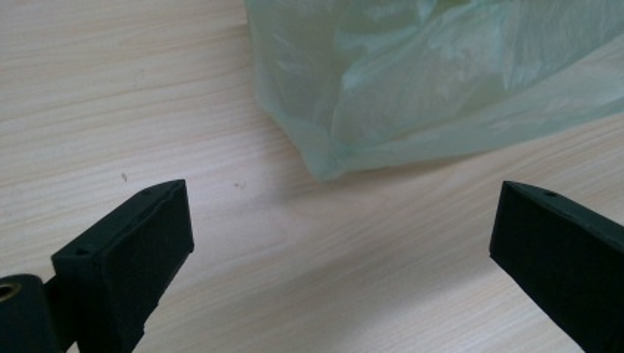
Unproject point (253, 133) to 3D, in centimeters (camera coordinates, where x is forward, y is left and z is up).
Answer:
(22.3, 4.0, 3.0)

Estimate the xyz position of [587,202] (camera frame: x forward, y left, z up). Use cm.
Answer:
(22.3, -19.4, -1.8)

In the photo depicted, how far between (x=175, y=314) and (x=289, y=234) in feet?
0.246

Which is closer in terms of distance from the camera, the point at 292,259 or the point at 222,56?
the point at 292,259

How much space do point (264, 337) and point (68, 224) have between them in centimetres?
13.2

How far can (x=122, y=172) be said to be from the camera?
0.202 meters

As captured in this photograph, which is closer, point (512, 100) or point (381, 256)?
point (381, 256)

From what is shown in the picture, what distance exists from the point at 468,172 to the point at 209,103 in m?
0.191

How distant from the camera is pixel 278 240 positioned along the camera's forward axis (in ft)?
0.634

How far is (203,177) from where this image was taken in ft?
0.675

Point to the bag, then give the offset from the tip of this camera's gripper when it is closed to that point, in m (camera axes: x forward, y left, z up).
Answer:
(442, 81), offset (0.132, -0.091, 0.081)

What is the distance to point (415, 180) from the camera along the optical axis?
0.218 meters

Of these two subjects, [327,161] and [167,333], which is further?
[327,161]

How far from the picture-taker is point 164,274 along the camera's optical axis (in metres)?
0.077

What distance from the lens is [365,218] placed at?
0.203m

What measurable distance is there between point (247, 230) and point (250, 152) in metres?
0.054

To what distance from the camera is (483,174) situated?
225 mm

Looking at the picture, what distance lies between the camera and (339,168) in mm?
216
